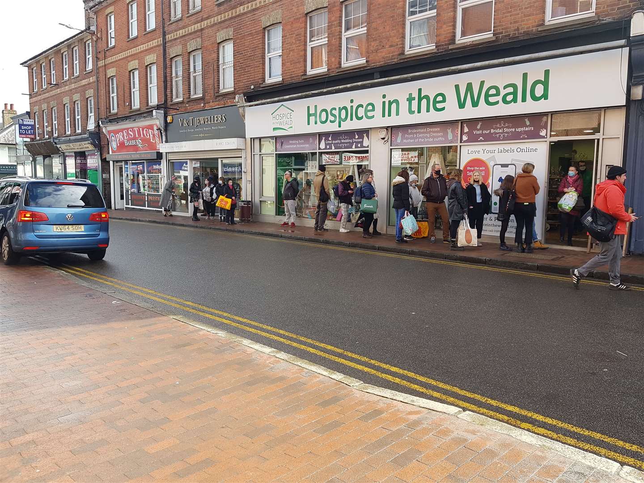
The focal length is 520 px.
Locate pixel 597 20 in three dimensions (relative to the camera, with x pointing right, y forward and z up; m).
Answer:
(5.71, 10.70, 4.58)

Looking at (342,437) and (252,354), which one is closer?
(342,437)

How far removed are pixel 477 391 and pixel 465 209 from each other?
7.95m

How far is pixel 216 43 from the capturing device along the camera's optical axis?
68.5 ft

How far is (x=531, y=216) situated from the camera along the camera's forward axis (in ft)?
35.7

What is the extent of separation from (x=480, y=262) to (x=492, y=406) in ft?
22.7

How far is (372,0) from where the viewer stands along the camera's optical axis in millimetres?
14953

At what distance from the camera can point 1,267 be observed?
9922mm

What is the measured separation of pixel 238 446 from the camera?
323cm

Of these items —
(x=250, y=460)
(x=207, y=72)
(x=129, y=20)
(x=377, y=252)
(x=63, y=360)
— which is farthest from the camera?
(x=129, y=20)

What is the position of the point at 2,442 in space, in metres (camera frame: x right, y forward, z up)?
(-2.02, 3.27, -1.28)

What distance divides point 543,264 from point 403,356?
18.8ft

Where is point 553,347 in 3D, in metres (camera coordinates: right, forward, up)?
(2.38, 5.31, -1.09)

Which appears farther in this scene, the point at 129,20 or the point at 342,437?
the point at 129,20

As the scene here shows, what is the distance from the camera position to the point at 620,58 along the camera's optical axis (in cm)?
1030

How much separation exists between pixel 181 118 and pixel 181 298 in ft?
56.7

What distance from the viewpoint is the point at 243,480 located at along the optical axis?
9.41 ft

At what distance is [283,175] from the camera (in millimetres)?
18656

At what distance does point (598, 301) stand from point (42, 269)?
9496mm

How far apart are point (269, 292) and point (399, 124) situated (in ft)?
27.3

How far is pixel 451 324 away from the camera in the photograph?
20.3 feet

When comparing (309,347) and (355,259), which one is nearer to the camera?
(309,347)

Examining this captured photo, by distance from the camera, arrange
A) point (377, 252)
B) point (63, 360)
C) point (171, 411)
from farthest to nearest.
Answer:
point (377, 252)
point (63, 360)
point (171, 411)
